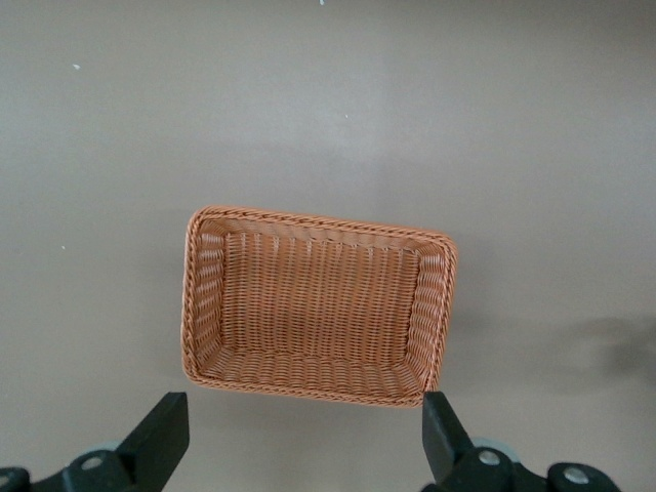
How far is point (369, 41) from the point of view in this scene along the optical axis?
0.519 m

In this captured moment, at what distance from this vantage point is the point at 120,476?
97 mm

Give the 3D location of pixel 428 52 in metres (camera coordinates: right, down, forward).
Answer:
(0.129, -0.261, 0.522)

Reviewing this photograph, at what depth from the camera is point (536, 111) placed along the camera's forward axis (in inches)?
21.07

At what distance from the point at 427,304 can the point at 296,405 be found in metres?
0.251

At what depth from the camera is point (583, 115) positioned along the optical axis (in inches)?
21.12

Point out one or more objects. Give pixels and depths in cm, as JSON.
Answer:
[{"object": "brown basket", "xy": [202, 298], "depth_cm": 53.0}]

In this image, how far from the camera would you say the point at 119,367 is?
0.589 meters

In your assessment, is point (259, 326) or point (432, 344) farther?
point (259, 326)

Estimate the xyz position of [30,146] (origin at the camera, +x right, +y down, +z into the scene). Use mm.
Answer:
(-411, -143, 537)

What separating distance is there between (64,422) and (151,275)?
277 mm

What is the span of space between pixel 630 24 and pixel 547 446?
2.014 feet

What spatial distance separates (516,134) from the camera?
540 millimetres

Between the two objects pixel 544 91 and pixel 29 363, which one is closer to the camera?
pixel 544 91

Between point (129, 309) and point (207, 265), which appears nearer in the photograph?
point (207, 265)

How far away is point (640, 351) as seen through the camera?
1.942ft

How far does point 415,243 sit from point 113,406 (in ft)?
1.683

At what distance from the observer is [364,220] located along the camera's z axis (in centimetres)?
50.6
